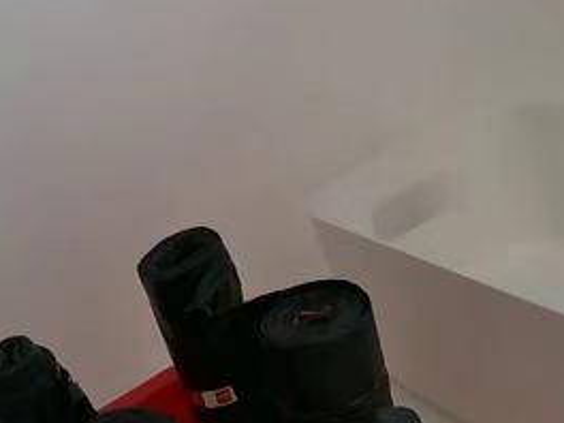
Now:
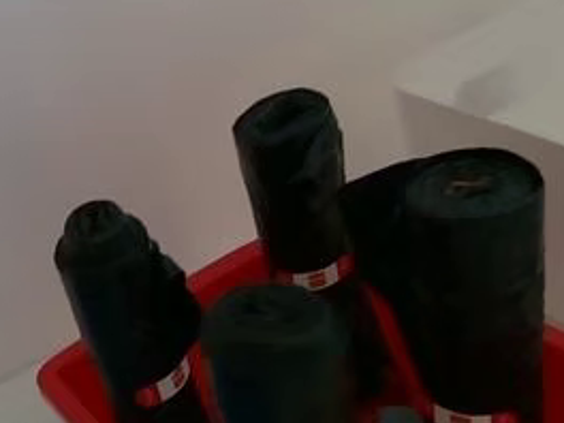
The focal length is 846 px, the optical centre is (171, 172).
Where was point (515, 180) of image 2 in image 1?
[351, 309]
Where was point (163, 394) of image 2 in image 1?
out of view
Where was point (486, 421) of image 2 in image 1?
out of view
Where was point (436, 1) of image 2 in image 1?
[359, 126]
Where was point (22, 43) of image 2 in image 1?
out of view
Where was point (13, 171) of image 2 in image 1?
out of view
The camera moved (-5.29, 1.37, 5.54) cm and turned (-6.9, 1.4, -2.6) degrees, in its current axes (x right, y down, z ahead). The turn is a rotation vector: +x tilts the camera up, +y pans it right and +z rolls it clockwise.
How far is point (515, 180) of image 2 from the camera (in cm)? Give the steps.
Match in image 1: (351, 309)
Lens distortion: small
With the camera's turn undone = (351, 309) rotated by (6.9, -1.4, 2.6) degrees = (323, 213)
Parallax in x = 323 − 515 = -192 px
Pixels from centre = 323 − 171 = 152 px
Depth = (focal length × move right − pixels from centre × move ahead) / parallax = (846 × (-5.29) − 152 × 5.54) / (-192) = (-4475.34 − 842.08) / (-192) = -5317.42 / (-192) = 27.7 cm
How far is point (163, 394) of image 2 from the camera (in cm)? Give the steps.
Match in image 1: out of view, so can't triangulate
Estimated depth ≈ 33.1 cm
